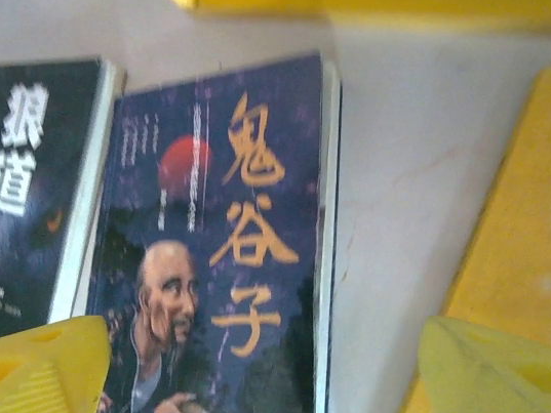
(1) The gripper needs to line up with the cover at <206, 248>; what side-to-side move does that take?
Options: left: 1 inch | right: 1 inch
Solution: left: 1 inch
(2) Along the tool's pointing axis, how far past the tip is the yellow book at <521, 282>?
Options: 4 inches | 2 inches | 9 inches
Solution: 2 inches
(3) Quick one: lateral offset from the jaws to the yellow book at <521, 282>?
Options: right: 4 inches | left: 4 inches
Solution: right: 4 inches
(4) What forward distance along the gripper's pointing direction separates the fingertips from the cover at <206, 248>?
Options: 1 inch | 2 inches | 4 inches | 8 inches
Solution: 4 inches
